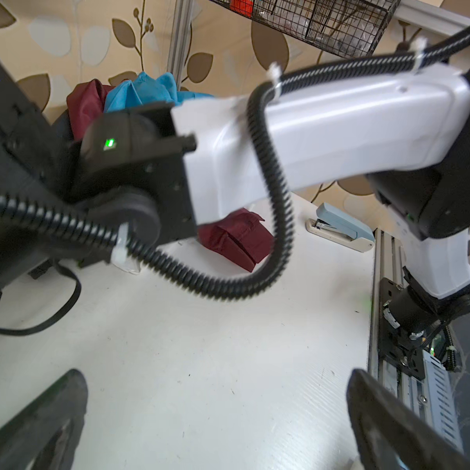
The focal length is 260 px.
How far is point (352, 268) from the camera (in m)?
0.562
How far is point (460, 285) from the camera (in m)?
0.341
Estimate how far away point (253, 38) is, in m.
0.675
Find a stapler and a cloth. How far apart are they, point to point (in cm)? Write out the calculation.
Stapler: at (335, 226), depth ≈ 59.2 cm
Cloth: at (235, 237), depth ≈ 45.0 cm
Gap in the image plane ≈ 23.4 cm
Depth gap = 59.2 − 45.0 = 14.2 cm
Distance = √(gap in the image plane² + depth gap²) = √(23.4² + 14.2²) = 27.4 cm
